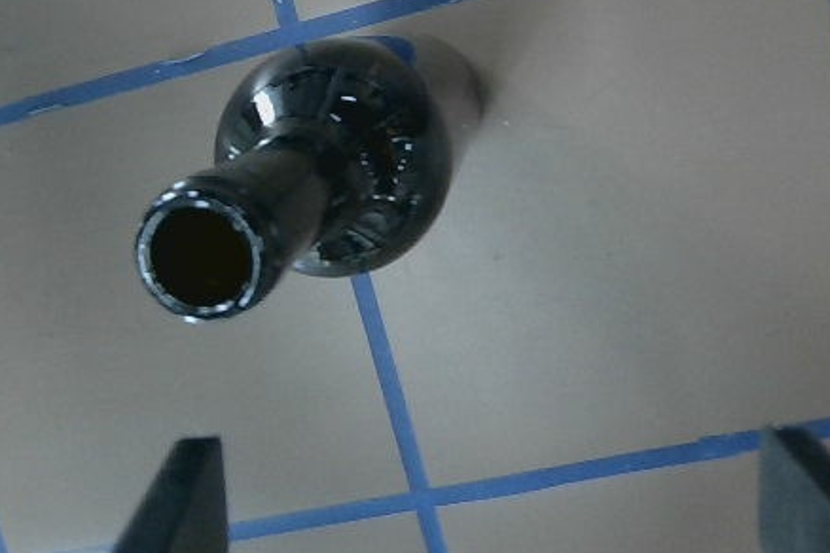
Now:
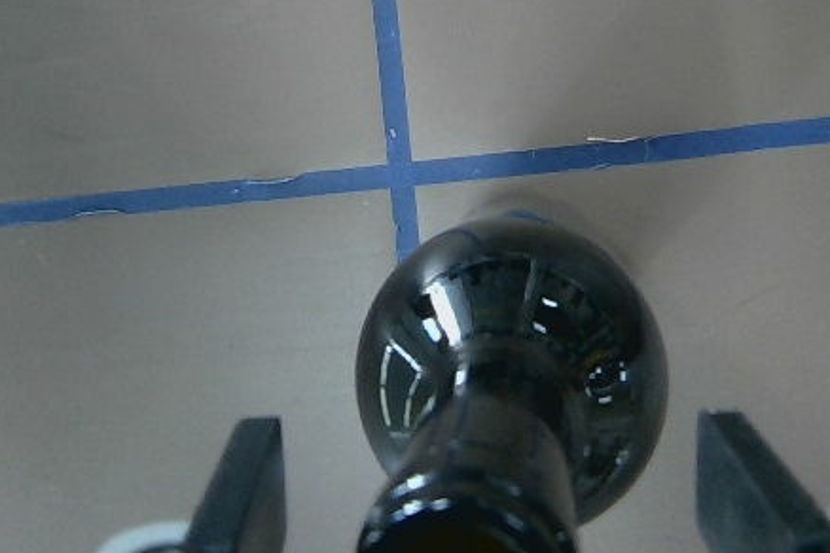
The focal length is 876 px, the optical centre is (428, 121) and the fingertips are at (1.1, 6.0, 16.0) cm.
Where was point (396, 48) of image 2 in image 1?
out of view
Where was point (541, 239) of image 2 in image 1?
[352, 53]
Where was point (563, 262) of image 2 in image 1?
[368, 69]
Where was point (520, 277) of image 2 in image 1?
[327, 81]
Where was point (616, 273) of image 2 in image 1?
[410, 73]
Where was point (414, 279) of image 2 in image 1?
[247, 92]
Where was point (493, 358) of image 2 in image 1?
[291, 140]
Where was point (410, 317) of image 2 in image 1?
[242, 124]
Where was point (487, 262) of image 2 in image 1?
[305, 71]
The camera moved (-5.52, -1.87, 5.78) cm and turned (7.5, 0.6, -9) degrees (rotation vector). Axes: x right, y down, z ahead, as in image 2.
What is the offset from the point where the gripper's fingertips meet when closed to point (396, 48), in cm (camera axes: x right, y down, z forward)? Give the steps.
Same point in image 1: out of view, so can't triangulate
Estimated depth ≈ 36.0 cm
Right of the camera = (x - centre x) · depth / focal length = (396 - 428) · 36.0 / 876 = -1.3 cm
Down from the camera = (y - centre y) · depth / focal length = (48 - 121) · 36.0 / 876 = -3.0 cm
From the fingertips = (right, down, depth) - fingertips = (-1.3, -3.0, 36.0) - (1.1, 6.0, 16.0) = (-2.4, -9.0, 20.0) cm
Between the fingers? no
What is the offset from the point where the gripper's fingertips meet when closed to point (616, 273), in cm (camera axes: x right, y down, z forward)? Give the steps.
Same point in image 1: (410, 73)
Lens distortion: small
With the camera's turn undone = (410, 73) rotated by (-7.5, -0.6, 9) degrees = (400, 184)
Parallax in x = 400 - 616 = -216 px
Pixels from centre = 400 - 428 = -28 px
Depth = (focal length · move right - pixels from centre · move ahead) / parallax = (876 · (-5.52) - (-28) · 5.78) / (-216) = (-4835.52 - (-161.84)) / (-216) = -4673.68 / (-216) = 21.6 cm
Right of the camera = (x - centre x) · depth / focal length = (616 - 428) · 21.6 / 876 = 4.6 cm
Down from the camera = (y - centre y) · depth / focal length = (273 - 121) · 21.6 / 876 = 3.7 cm
From the fingertips = (right, down, depth) - fingertips = (4.6, 3.7, 21.6) - (1.1, 6.0, 16.0) = (3.5, -2.3, 5.6) cm
Between the fingers? no
